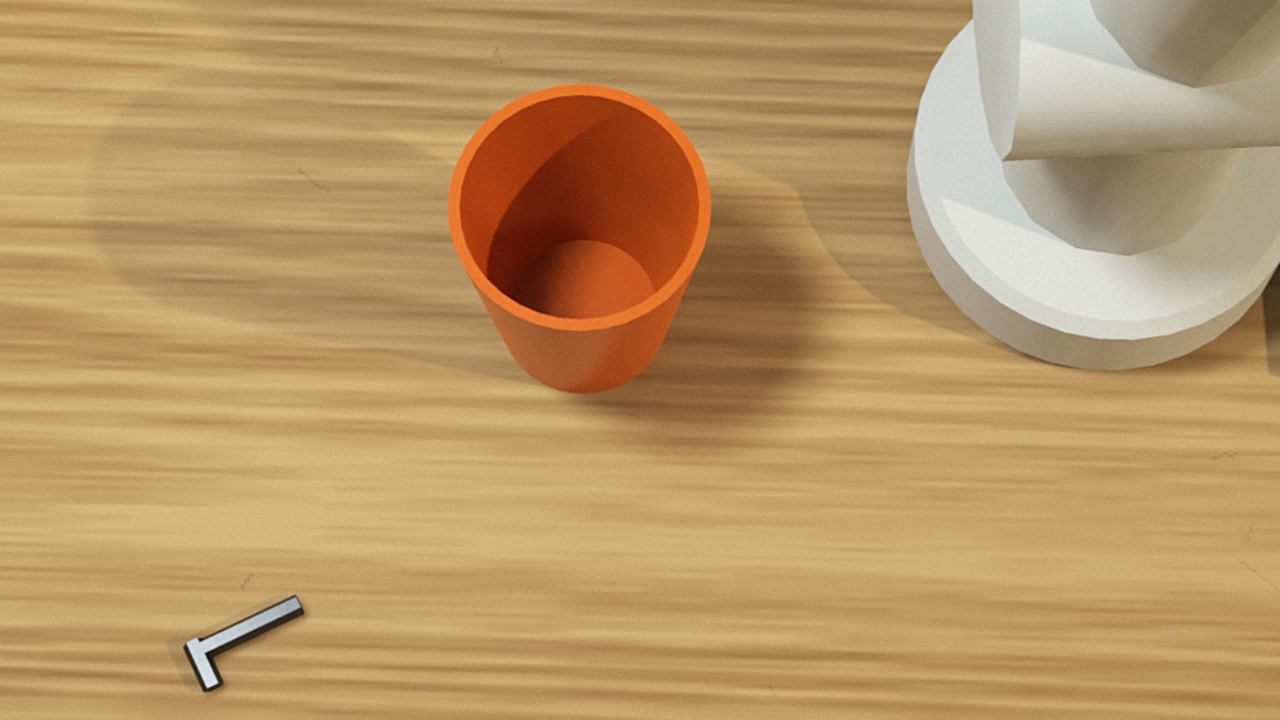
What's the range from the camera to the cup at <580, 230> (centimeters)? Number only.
89.6
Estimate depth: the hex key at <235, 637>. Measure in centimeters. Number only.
86.4
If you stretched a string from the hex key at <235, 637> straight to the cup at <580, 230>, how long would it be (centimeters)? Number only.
14.9
